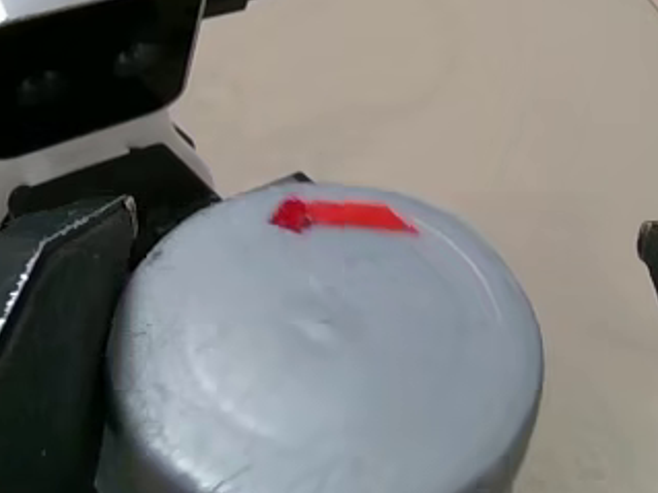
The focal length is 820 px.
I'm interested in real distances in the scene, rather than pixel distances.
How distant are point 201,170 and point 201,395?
0.111 m

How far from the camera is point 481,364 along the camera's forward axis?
0.088 meters

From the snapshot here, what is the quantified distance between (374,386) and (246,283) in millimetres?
18

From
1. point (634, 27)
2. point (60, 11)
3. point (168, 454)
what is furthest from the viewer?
point (634, 27)

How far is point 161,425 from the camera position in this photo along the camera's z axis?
77 millimetres

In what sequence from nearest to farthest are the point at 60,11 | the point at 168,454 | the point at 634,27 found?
the point at 168,454 < the point at 60,11 < the point at 634,27

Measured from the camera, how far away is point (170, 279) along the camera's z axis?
0.089 m

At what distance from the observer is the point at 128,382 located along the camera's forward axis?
0.081 metres

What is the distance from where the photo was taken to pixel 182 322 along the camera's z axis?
84mm

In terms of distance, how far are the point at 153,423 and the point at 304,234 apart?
30 millimetres

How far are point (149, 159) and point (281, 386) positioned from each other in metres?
0.106

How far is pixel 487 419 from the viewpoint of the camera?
8.5 cm

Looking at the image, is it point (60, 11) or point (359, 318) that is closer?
point (359, 318)

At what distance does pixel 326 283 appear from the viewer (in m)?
0.087

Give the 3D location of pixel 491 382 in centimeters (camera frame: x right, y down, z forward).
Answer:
(1.7, 1.4, 8.7)

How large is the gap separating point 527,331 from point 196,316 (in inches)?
1.45

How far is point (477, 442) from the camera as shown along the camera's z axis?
83mm

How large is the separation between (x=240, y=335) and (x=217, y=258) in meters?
0.013

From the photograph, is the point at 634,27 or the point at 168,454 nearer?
the point at 168,454

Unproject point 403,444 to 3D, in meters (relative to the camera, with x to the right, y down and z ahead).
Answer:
(0.007, 0.019, 0.079)

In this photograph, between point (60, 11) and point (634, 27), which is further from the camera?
point (634, 27)

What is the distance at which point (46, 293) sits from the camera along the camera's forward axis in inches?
2.97

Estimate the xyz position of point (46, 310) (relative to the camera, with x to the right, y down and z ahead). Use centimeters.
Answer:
(-2.6, 0.6, 7.5)
